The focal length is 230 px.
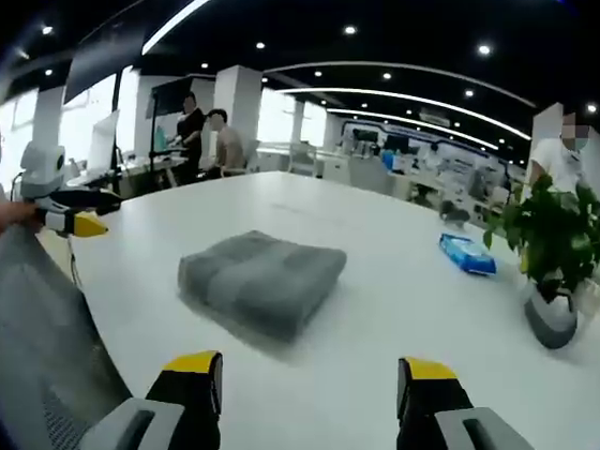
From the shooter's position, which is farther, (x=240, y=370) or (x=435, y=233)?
(x=435, y=233)

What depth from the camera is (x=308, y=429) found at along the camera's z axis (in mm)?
126

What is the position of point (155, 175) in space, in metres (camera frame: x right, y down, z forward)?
(-1.493, -0.556, 1.976)

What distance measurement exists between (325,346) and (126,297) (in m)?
0.276

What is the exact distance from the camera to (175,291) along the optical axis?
271 millimetres

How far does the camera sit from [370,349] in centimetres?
21.5

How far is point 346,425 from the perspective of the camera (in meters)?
0.129

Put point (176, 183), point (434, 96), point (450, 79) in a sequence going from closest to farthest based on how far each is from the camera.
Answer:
point (176, 183) → point (450, 79) → point (434, 96)

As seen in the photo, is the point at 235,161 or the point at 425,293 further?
the point at 235,161

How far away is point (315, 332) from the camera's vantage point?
0.237 metres

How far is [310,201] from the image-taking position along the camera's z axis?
2.577 ft

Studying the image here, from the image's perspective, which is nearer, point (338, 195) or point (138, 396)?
point (138, 396)

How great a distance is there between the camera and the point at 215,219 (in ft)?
1.774

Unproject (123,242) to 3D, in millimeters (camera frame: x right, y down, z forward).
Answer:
(-379, 26, 378)

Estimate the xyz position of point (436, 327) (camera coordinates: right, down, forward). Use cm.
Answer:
(19.1, 13.8, 24.9)

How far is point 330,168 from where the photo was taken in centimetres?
280.1

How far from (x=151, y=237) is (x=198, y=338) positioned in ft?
1.030

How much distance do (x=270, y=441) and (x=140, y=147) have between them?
14.673 ft

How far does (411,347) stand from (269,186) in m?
0.846

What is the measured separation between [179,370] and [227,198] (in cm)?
70.1

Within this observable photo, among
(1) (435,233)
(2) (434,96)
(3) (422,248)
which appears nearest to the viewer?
(3) (422,248)

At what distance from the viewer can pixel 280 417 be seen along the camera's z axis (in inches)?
5.33

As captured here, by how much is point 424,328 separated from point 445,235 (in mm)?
398
